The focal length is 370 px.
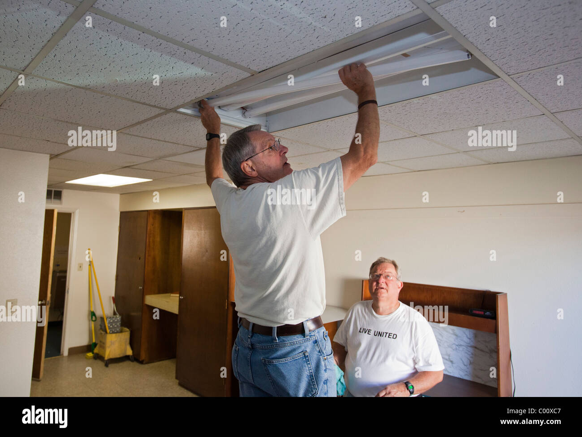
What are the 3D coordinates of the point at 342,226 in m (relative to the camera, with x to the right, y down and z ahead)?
(0.54, 0.08, 3.93)

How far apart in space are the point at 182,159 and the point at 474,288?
2611 millimetres

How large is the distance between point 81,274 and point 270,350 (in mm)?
5496

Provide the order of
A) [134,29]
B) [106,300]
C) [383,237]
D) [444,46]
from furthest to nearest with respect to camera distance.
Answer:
[106,300] > [383,237] > [444,46] > [134,29]

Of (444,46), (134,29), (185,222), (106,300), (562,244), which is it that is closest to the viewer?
(134,29)

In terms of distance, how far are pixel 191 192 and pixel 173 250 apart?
4.62ft

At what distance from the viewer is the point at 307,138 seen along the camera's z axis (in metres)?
2.42

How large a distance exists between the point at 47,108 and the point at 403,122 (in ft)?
6.00

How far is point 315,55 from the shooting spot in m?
1.35

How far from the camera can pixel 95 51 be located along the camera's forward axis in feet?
4.26

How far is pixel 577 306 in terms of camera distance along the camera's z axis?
2587 millimetres

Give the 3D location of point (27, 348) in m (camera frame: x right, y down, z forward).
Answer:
(-1.97, 0.97, 2.80)

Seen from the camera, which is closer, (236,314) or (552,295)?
(552,295)

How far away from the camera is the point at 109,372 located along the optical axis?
4901 mm

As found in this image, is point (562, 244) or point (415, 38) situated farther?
point (562, 244)

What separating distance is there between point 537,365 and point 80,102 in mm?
3369

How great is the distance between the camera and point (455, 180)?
125 inches

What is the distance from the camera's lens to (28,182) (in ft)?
9.29

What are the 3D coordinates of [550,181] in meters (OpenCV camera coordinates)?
(1.87, -0.26, 2.70)

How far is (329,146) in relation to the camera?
263 cm

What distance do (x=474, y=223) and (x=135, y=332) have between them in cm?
467

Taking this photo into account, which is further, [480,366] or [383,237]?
[383,237]
